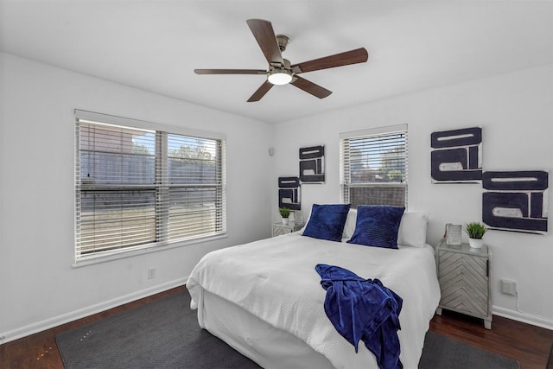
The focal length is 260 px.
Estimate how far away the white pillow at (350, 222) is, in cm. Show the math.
Edge pixels: (353, 208), (346, 241)
Real size ≈ 41.5 cm
Size in pixels = √((353 - 346)² + (241 - 208)²) = 34 px
Distance from the camera = focal length × real size / size in pixels = 260 × 41.5 / 34 = 317.4 cm
